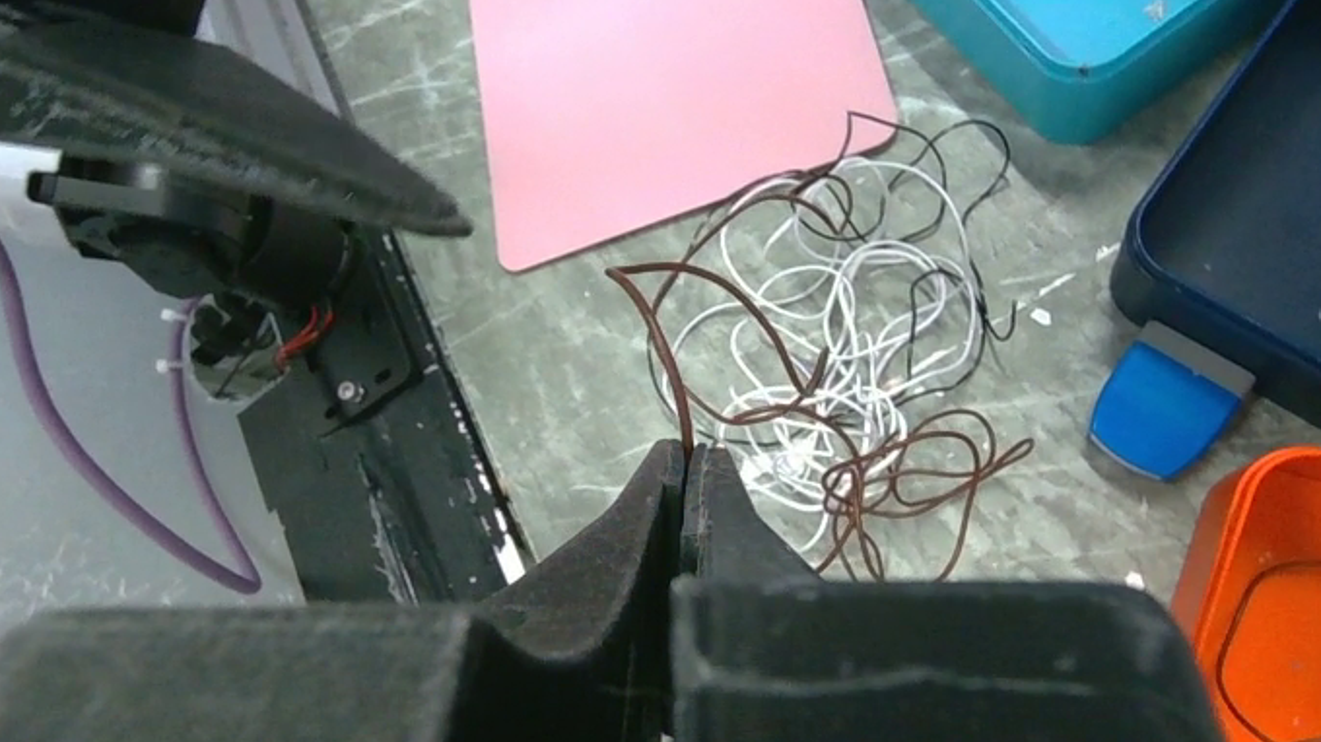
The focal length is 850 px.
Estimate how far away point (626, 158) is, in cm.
44.1
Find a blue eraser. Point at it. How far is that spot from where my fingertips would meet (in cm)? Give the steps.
Where the fingertips would meet: at (695, 463), depth ≈ 14.9 cm
Blue eraser: at (1156, 404), depth ≈ 31.7 cm
Ahead = object depth − fingertip depth = 31.7 − 14.9 = 16.8 cm
Right of the fingertips ≈ 16.8 cm
Down from the fingertips ≈ -0.1 cm
Distance = √(ahead² + right² + down²) = √(16.8² + 16.8² + (-0.1)²) = 23.8 cm
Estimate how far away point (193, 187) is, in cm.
36.3
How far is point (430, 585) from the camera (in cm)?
41.4
